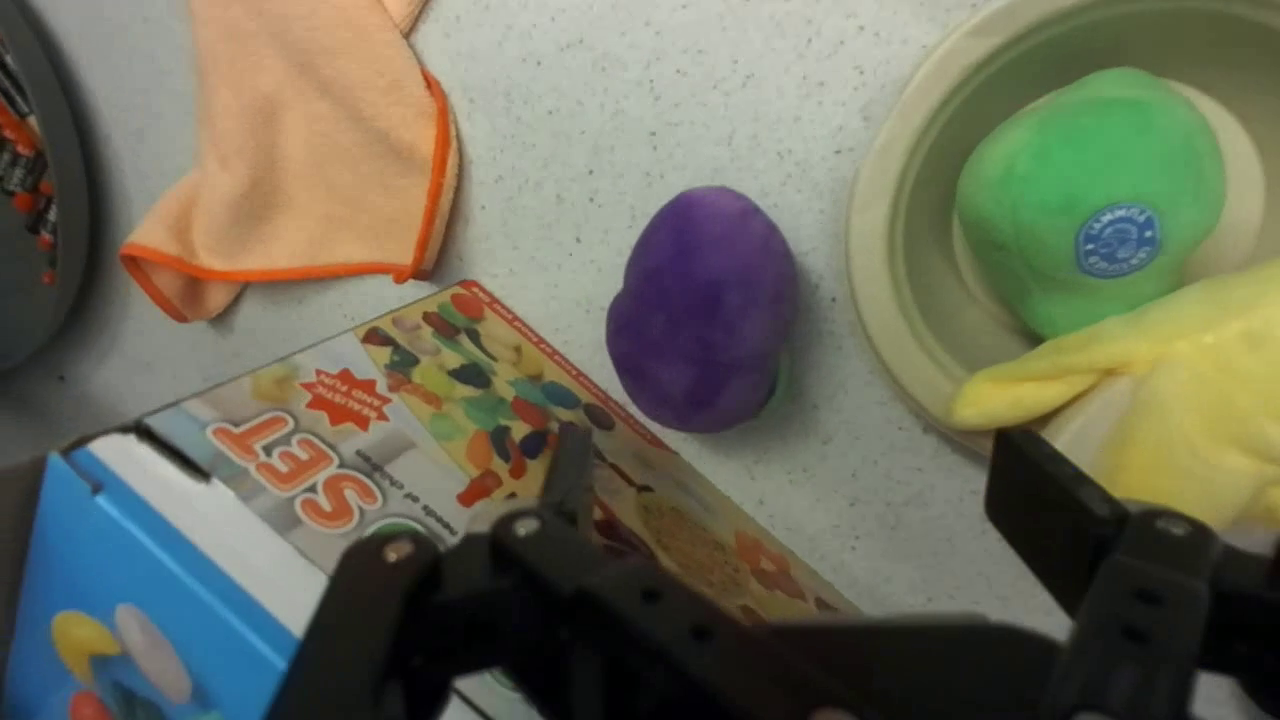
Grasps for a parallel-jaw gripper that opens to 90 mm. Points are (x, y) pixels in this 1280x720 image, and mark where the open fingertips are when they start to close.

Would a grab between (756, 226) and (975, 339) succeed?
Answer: No

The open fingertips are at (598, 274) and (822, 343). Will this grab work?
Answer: Yes

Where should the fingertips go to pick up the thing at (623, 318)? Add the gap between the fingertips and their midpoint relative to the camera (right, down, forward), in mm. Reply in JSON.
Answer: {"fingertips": [[634, 213], [773, 416]], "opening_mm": 90, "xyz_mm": [22, -16, 267]}

